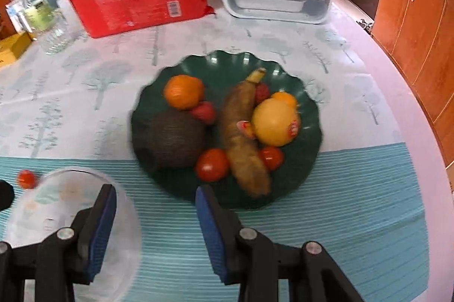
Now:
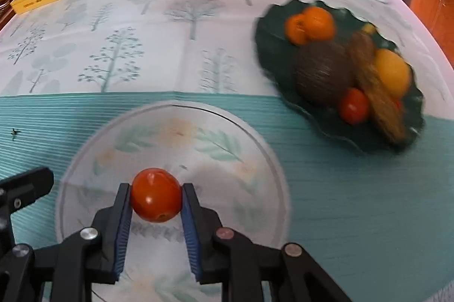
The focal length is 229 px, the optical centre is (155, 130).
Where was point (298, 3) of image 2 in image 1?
[192, 58]
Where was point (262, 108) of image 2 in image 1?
[134, 171]
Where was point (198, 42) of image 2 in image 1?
[99, 112]
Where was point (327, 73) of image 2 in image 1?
[169, 144]
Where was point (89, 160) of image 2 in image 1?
[21, 208]
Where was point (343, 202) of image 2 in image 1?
[194, 249]
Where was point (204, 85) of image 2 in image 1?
[95, 153]
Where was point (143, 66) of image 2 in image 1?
[59, 136]
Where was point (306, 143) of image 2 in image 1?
[163, 199]
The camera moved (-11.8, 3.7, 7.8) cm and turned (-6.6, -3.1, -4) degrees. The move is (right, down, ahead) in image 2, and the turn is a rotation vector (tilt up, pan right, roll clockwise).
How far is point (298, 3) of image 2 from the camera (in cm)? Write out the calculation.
Match in image 1: (192, 58)
Lens distortion: too large to triangulate
Depth by eye ~ 23.9 cm
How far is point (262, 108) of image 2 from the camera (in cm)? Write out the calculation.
Match in image 1: (134, 171)
Lens distortion: too large to triangulate
Depth by eye ~ 20.2 cm
